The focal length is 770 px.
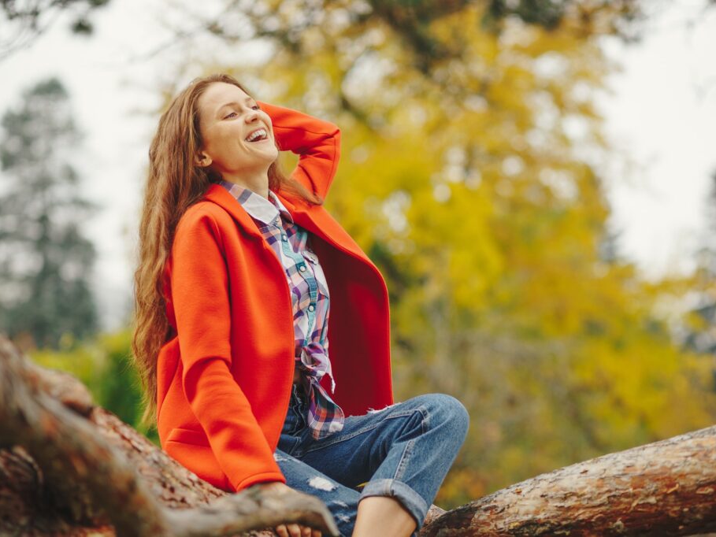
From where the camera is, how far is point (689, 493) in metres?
1.82

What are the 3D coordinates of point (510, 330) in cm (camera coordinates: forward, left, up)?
(1071, -212, -86)

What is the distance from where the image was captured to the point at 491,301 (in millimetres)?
11847

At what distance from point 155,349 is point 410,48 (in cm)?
438

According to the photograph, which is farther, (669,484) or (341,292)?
(341,292)

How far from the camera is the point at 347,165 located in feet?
35.1

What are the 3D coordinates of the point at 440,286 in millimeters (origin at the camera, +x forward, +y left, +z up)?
(9736, -1050, -225)

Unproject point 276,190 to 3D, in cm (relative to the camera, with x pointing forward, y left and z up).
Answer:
(249, 27, 26)

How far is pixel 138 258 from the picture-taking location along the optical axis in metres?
2.30

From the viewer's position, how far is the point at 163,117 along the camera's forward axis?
2383 millimetres

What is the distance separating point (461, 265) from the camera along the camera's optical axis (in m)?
10.6

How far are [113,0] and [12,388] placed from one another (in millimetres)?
3197

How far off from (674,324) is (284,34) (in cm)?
1547

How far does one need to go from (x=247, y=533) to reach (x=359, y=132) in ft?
33.2

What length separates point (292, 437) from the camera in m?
2.13

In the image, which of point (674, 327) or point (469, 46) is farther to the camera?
point (674, 327)

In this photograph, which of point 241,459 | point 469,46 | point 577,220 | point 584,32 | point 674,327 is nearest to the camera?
point 241,459

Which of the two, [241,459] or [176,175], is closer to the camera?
[241,459]

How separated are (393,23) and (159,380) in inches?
163

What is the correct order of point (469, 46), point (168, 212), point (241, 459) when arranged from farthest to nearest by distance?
1. point (469, 46)
2. point (168, 212)
3. point (241, 459)

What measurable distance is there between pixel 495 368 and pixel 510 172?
18.3 feet

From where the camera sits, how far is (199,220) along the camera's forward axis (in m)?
2.05

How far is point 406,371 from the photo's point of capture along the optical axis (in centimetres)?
836
